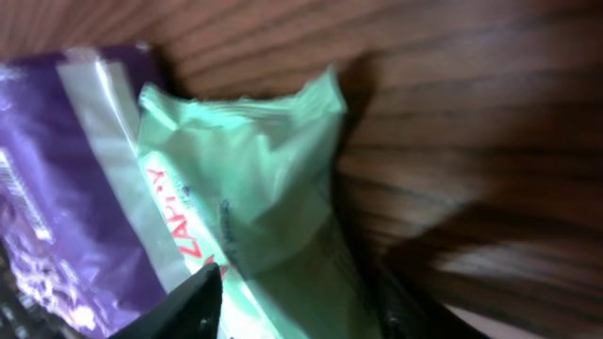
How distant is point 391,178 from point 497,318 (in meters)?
0.046

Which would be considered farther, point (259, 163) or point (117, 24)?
point (117, 24)

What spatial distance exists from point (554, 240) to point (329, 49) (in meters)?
0.065

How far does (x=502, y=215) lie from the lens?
6.8 cm

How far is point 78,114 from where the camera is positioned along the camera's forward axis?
0.299 feet

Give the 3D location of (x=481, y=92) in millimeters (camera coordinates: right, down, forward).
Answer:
(36, -15, 60)

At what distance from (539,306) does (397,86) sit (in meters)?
0.062

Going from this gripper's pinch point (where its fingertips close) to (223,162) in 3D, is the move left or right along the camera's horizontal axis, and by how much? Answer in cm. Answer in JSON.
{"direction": "left", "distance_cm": 1.9}

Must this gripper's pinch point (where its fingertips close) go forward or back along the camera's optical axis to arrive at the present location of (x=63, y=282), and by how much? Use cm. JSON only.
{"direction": "forward", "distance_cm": 2.3}

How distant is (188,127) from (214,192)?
0.027m

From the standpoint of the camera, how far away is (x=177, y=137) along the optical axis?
0.091 meters

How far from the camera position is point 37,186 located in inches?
3.57

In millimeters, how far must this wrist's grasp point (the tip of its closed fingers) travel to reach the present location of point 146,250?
54

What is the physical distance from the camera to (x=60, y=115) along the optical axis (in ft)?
0.291

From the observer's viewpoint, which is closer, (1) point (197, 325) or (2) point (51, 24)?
(1) point (197, 325)

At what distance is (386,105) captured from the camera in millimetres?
73

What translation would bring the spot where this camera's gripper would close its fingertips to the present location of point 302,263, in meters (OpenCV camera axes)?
(0.001, -0.010, -0.016)

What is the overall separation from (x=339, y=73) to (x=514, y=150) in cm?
4.2

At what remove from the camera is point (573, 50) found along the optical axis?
0.050 metres

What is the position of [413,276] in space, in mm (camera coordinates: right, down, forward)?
(34, 32, 90)

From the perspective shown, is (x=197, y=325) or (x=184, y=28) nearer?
(x=197, y=325)

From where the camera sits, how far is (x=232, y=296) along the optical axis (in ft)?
0.270

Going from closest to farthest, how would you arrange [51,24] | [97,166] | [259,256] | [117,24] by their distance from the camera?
[259,256]
[97,166]
[117,24]
[51,24]

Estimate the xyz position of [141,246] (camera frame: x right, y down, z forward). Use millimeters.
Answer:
(-54, 27, 104)

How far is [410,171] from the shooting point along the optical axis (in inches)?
3.02

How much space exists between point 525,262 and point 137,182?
0.364 feet

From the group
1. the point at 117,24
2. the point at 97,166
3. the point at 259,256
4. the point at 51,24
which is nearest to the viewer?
the point at 259,256
